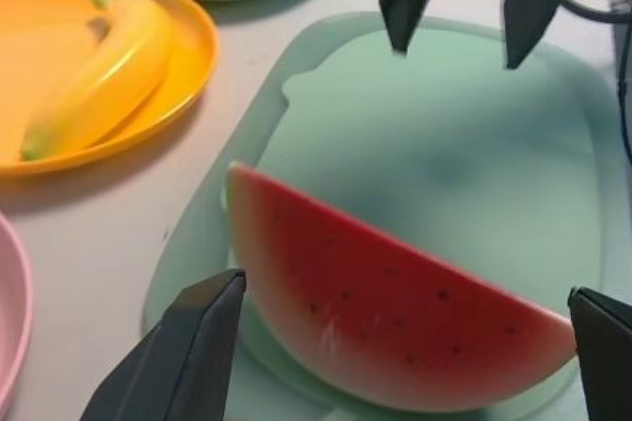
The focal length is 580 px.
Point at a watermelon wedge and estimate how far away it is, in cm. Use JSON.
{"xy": [380, 318], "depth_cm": 19.3}
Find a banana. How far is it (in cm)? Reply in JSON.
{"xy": [128, 63], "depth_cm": 31.9}
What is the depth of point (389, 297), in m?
0.190
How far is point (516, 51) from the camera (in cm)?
29.1
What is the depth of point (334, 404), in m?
0.219
